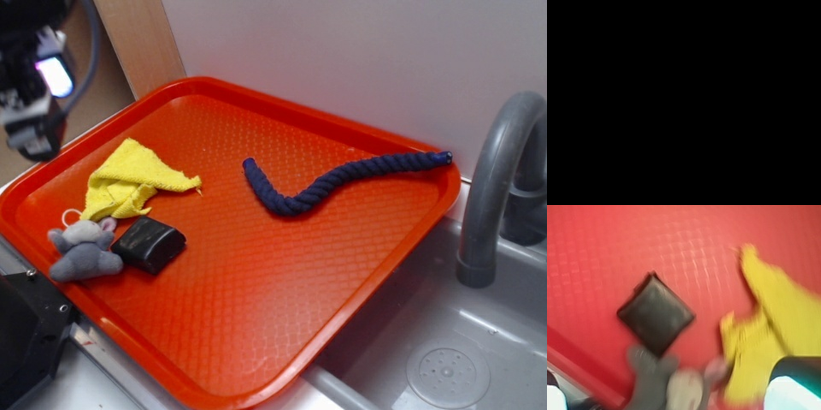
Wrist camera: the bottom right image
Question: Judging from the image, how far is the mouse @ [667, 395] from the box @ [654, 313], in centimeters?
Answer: 6.5 cm

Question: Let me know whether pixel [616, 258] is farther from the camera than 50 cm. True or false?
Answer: false

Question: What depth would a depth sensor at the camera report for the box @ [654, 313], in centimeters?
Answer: 22.1 cm

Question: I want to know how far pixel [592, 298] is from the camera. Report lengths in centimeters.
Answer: 22.2 cm

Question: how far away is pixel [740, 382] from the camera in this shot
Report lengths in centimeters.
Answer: 24.1 cm

